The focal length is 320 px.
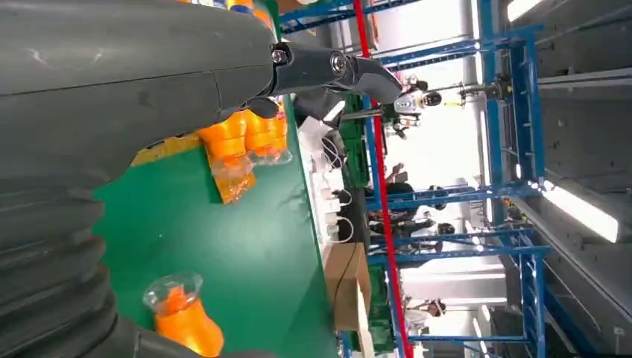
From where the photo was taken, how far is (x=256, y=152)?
582mm

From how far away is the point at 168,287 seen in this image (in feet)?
1.254

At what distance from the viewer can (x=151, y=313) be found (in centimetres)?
38.3
